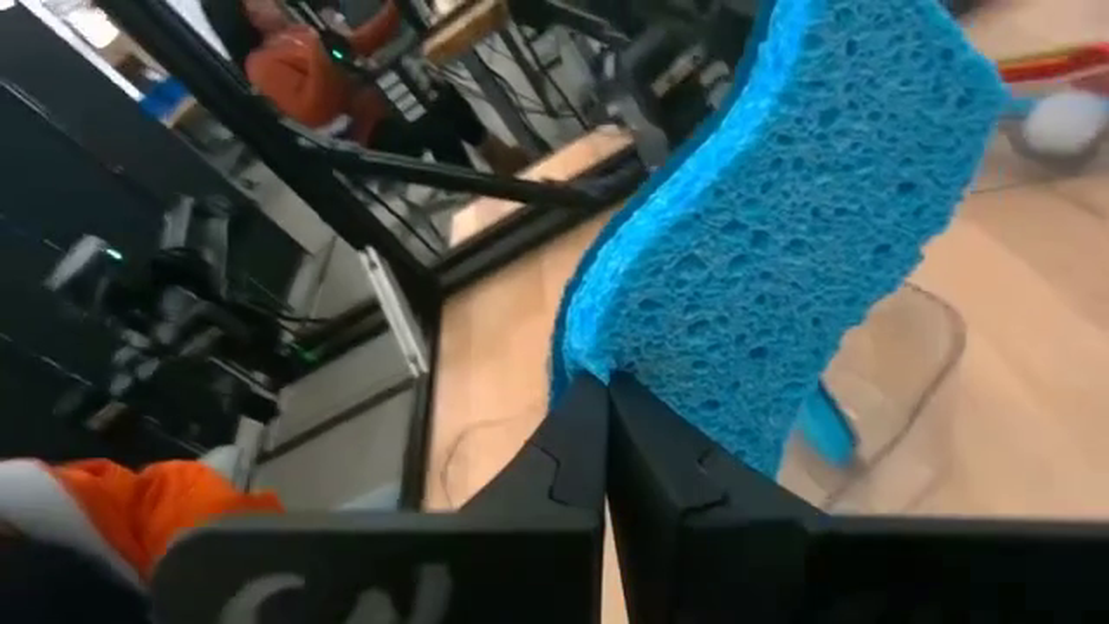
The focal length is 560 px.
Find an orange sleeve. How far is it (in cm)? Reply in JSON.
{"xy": [295, 75], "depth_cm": 177.2}
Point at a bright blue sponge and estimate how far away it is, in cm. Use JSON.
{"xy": [771, 233], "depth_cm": 10.6}
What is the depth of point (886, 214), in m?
0.11
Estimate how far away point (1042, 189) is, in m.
0.35
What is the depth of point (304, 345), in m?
0.76
